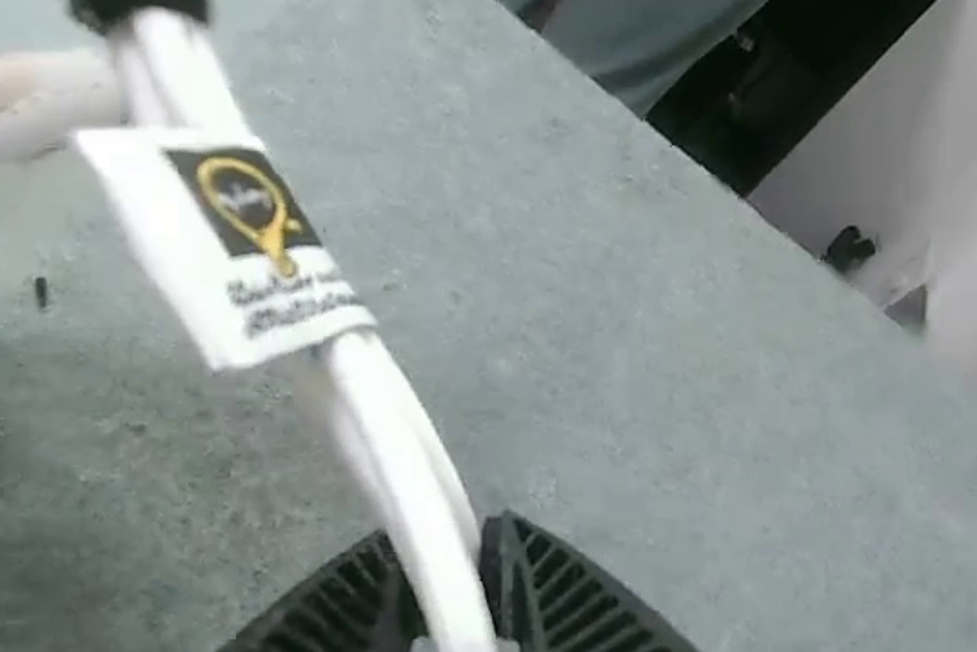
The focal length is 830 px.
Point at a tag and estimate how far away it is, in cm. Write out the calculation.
Position in the image: (218, 229)
Edges: (153, 129), (295, 351)
Size in the image = sqrt((295 - 153)^2 + (351 - 129)^2) = 264 px
Real size: about 3.4 cm
Distance = focal length * real size / size in the image = 830 * 3.4 / 264 = 10.7 cm
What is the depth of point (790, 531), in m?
0.379
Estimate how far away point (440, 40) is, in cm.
46.1
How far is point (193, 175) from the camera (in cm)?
10.7
